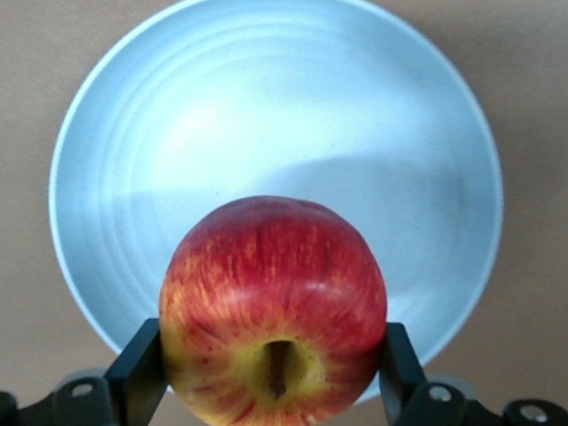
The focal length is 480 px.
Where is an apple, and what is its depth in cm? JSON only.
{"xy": [274, 303], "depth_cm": 12.3}
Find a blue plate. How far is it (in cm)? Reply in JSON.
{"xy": [296, 90], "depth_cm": 21.3}
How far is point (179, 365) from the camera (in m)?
0.13
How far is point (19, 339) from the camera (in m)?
0.25
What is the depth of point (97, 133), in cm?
20.9
